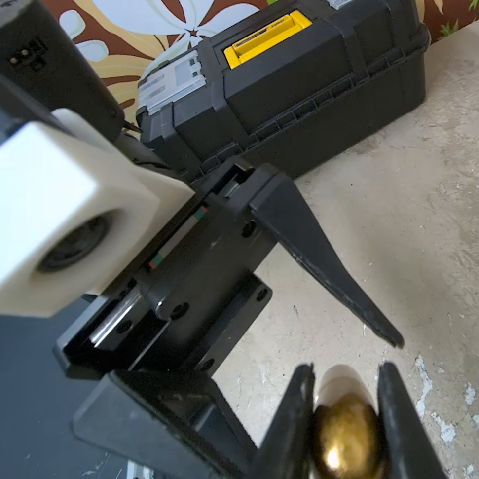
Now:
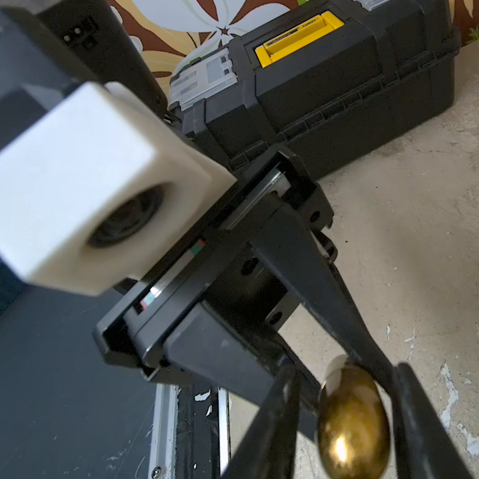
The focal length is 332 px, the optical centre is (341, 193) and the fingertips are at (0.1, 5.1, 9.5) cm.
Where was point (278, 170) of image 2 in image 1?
[236, 182]
